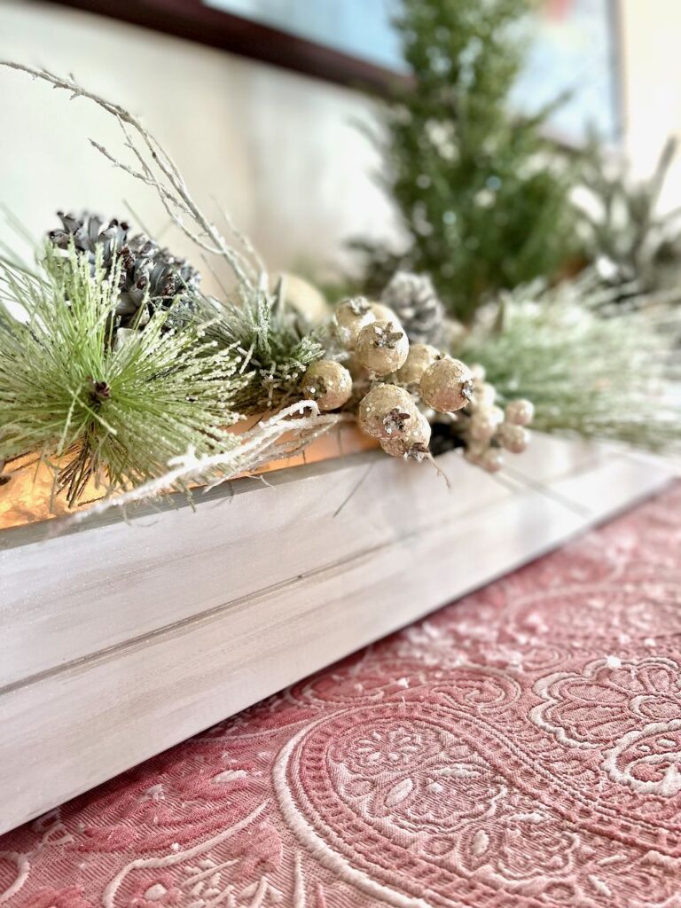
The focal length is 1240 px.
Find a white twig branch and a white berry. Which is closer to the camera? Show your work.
White twig branch: pixel (227, 460), depth ≈ 43.5 cm
White berry: pixel (382, 347), depth ≈ 48.7 cm
Comparison: 43.5 < 48.7
Closer to the camera: white twig branch
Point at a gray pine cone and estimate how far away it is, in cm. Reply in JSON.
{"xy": [137, 268], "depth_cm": 48.4}
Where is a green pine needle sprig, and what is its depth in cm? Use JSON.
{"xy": [264, 348], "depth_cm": 50.4}
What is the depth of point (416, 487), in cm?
57.3
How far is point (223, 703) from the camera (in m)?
0.484
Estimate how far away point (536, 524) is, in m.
0.667
